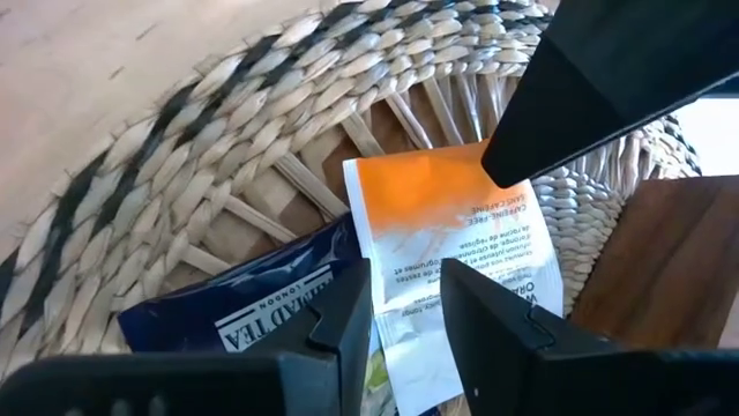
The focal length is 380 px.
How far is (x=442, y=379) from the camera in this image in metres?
0.118

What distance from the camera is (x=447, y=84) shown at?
0.129 metres

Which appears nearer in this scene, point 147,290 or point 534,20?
point 147,290

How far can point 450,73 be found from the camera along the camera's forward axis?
0.130m

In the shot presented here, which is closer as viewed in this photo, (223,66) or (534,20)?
(223,66)

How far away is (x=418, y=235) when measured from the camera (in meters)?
0.112

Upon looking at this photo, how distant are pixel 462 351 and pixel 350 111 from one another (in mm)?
72

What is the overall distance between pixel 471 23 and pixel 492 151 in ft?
0.190

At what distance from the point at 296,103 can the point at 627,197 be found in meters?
0.166

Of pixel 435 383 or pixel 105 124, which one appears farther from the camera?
pixel 435 383

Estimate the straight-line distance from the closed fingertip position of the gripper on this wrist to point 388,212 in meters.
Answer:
0.019

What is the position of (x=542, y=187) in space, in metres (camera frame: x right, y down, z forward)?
(0.067, -0.009, 0.151)

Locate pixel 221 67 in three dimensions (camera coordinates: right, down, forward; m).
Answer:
(-0.039, -0.036, 0.094)

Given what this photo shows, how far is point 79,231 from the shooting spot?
0.079m

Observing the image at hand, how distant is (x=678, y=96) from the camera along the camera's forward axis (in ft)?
0.236

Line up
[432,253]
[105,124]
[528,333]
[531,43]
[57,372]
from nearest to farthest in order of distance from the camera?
1. [57,372]
2. [528,333]
3. [105,124]
4. [432,253]
5. [531,43]

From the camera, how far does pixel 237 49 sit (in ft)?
0.318

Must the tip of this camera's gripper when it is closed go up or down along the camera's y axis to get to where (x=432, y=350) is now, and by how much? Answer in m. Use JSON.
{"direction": "down", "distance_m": 0.025}

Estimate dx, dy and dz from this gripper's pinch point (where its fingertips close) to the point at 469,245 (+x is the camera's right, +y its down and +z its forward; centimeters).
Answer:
(1.8, -0.7, 0.7)

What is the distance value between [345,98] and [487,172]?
0.152 feet

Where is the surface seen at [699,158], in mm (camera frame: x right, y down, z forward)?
(191, -30, 220)

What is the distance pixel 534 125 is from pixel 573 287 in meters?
0.096

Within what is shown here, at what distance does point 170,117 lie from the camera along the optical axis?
0.289ft

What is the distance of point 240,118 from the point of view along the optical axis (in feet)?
0.313

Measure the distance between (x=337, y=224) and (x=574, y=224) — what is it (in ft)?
0.361

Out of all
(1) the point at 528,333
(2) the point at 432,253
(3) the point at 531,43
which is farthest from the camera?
(3) the point at 531,43

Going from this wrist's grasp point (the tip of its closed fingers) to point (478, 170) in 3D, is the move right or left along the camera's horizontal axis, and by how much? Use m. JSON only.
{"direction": "right", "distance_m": 0.021}
